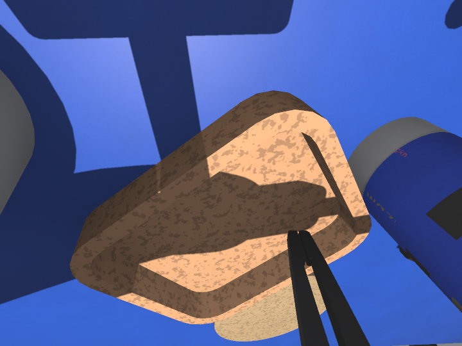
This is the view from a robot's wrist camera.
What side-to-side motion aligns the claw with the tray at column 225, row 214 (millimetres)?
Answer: Left 35 millimetres
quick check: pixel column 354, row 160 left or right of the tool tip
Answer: Right
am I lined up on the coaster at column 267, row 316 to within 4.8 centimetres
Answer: No
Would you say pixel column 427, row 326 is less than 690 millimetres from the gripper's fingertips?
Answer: Yes
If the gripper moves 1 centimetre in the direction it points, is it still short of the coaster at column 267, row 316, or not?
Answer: Yes
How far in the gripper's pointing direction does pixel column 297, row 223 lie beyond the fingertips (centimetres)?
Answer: 1 centimetre
